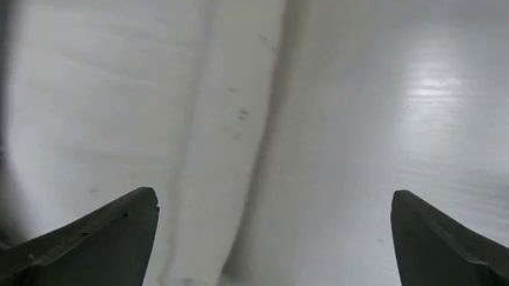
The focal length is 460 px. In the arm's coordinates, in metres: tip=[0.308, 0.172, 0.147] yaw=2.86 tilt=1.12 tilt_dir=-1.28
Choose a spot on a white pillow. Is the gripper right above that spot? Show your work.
White pillow: pixel (147, 19)
Where the gripper would land: (466, 177)
Gap right in the picture ≈ -0.107 m
Gap up in the picture ≈ 0.079 m
Picture right, in the arm's axes = (cos(yaw), sin(yaw)) = (cos(2.86), sin(2.86)) = (-0.961, 0.278)
Picture up, in the arm's axes = (-sin(yaw), cos(yaw)) = (-0.278, -0.961)
Move = gap right * picture right + gap up * picture up = -0.107 * (-0.961, 0.278) + 0.079 * (-0.278, -0.961) = (0.081, -0.106) m
Goal = tip + move = (0.308, 0.172) + (0.081, -0.106) = (0.389, 0.066) m
Distance to move = sqrt(0.081^2 + (-0.106)^2) = 0.133 m
Lined up (within 0.02 m)? 0.133 >= 0.02, so no
